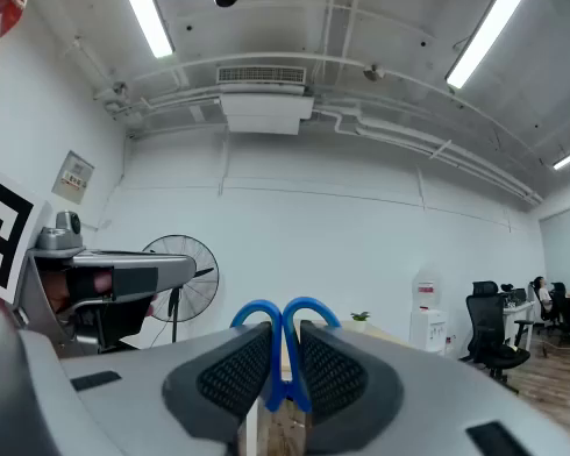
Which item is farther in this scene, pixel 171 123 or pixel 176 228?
pixel 171 123

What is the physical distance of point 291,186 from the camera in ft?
6.19

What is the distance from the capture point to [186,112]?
189.2cm

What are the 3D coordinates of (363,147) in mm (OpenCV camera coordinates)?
(1016, -1062, 2076)

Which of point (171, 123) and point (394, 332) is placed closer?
point (394, 332)

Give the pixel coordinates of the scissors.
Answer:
[289,377]

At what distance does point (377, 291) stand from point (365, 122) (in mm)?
1680

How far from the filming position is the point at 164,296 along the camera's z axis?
1232 mm

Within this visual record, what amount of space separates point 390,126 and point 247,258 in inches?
77.01

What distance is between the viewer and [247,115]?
1.67 meters

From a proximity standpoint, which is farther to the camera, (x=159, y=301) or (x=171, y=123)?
(x=171, y=123)

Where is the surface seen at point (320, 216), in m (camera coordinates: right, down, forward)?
(0.365, -0.115, 1.788)

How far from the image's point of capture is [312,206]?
1821mm

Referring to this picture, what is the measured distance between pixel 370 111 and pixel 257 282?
8.097 ft

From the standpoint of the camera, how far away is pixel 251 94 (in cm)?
144.9

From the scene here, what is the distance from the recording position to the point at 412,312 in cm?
147.3

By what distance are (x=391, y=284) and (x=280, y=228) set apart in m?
1.28

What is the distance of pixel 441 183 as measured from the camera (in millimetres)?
1939
